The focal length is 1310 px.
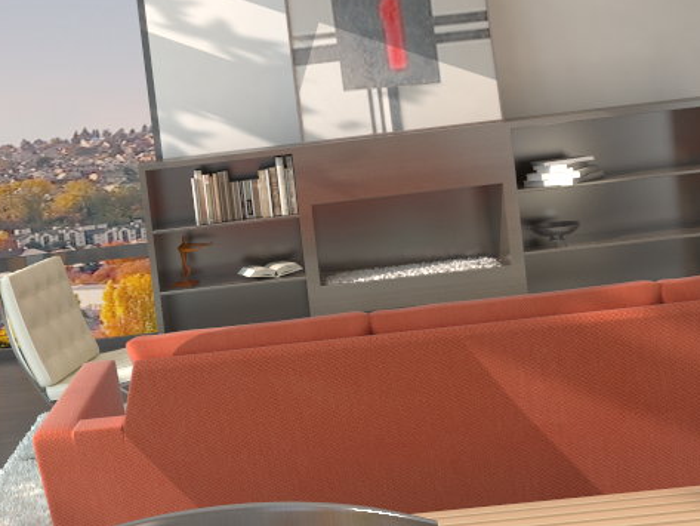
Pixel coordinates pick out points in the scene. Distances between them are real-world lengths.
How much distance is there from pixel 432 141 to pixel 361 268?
84 cm

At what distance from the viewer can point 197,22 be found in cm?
809

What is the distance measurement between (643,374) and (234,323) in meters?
4.87

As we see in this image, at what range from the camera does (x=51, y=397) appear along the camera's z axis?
5534 millimetres

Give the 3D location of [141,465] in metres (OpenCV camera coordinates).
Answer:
(-0.56, 0.54, 3.51)

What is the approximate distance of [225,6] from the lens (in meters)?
8.09

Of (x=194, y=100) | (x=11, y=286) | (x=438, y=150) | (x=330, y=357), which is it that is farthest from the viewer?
(x=194, y=100)

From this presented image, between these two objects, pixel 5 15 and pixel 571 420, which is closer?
pixel 571 420

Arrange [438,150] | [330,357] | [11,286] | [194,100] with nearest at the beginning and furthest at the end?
[330,357] → [11,286] → [438,150] → [194,100]

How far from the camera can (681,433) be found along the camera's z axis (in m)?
3.60

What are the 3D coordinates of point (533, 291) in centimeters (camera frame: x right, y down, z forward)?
(111, 17, 827)

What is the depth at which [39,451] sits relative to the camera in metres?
3.48

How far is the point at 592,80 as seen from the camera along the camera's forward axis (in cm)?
829

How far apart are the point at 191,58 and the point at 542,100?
7.20 ft

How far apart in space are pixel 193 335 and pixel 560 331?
0.96 meters

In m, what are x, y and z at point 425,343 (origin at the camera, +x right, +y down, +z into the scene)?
(0.19, 0.21, 3.47)

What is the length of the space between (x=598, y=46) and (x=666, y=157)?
31.2 inches

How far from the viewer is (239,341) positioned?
11.5ft

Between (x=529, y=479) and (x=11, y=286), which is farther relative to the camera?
(x=11, y=286)

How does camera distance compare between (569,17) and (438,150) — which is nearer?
(438,150)

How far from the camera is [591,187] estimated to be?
8217 mm

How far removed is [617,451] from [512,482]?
29 cm

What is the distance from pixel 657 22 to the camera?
8.27 metres
